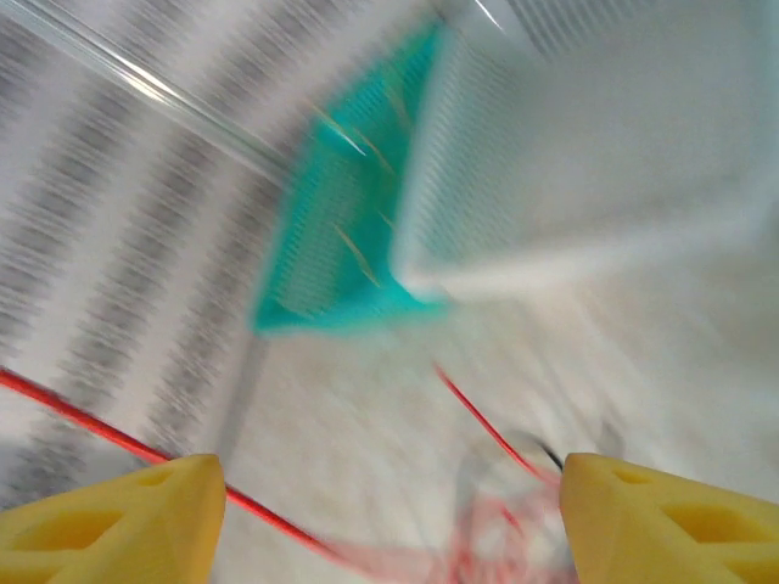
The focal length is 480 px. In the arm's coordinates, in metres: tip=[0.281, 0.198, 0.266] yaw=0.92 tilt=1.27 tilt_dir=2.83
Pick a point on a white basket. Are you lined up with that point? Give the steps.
White basket: at (593, 149)
Where the gripper would land if it went straight down: below the image
Offset right in the image ≈ 0.010 m
Offset up in the image ≈ 0.330 m
Image right, in the arm's axes = (cos(yaw), sin(yaw)) = (cos(0.92), sin(0.92)) = (0.606, 0.796)
Image up, in the arm's axes = (-sin(yaw), cos(yaw)) = (-0.796, 0.606)
Move = offset right × image right + offset up × image up = 0.010 × (0.606, 0.796) + 0.330 × (-0.796, 0.606) = (-0.257, 0.208) m
New position = tip + move = (0.281, 0.198) + (-0.257, 0.208) = (0.024, 0.406) m
Length of the move = √((-0.257)² + 0.208²) = 0.331 m
Lined up (within 0.02 m)? 0.331 ≥ 0.02, so no
